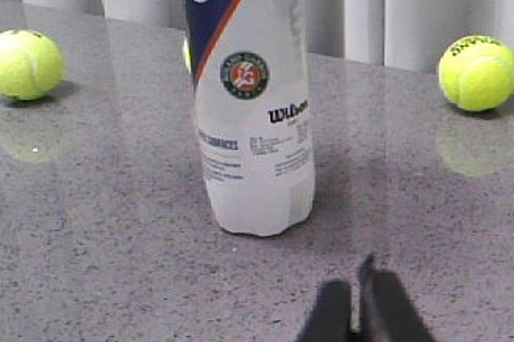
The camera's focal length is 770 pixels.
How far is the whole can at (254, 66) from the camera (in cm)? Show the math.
True size ≈ 6.9 cm
Opposite edges: (190, 72), (306, 62)
Apparent size = √((306 - 190)² + (72 - 62)²) = 116 px
Distance from the camera = focal length · true size / apparent size = 770 · 6.9 / 116 = 45.8 cm
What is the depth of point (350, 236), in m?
0.51
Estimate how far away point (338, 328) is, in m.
0.10
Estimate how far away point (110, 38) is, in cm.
90.6
